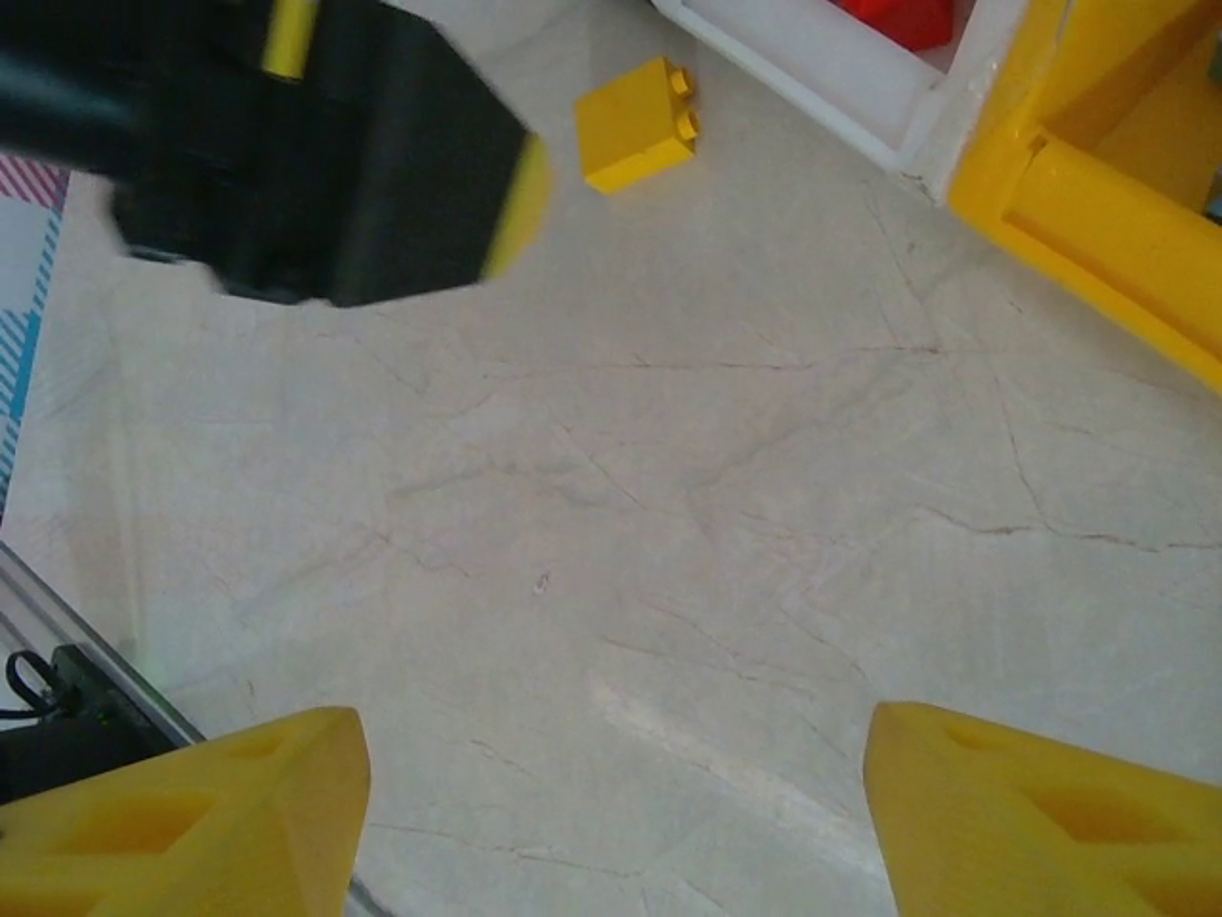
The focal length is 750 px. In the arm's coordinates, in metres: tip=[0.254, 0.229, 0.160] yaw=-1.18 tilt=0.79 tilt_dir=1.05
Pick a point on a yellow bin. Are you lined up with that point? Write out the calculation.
Yellow bin: at (1096, 220)
Going straight down, the gripper lands at: (882, 635)
Gap right in the image ≈ 0.060 m
Gap up in the image ≈ 0.094 m
Image right, in the arm's axes = (cos(yaw), sin(yaw)) = (cos(-1.18), sin(-1.18)) = (0.381, -0.925)
Image up, in the arm's axes = (-sin(yaw), cos(yaw)) = (0.925, 0.381)
Move = gap right × image right + gap up × image up = 0.060 × (0.381, -0.925) + 0.094 × (0.925, 0.381) = (0.110, -0.020) m
Goal = tip + move = (0.254, 0.229) + (0.110, -0.020) = (0.364, 0.209) m
Length of the move = √(0.110² + (-0.020)²) = 0.112 m
Lined up (within 0.02 m)? 0.112 ≥ 0.02, so no
